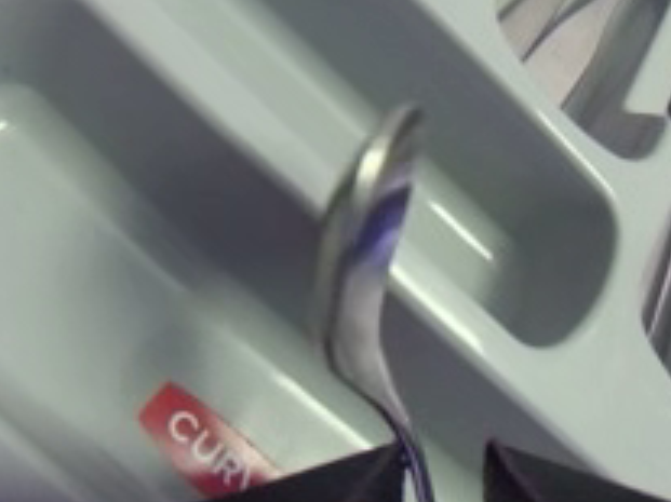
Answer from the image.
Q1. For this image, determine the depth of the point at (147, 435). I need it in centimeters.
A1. 13.4

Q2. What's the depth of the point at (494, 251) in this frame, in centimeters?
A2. 17.0

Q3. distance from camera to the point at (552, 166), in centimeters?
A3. 15.2

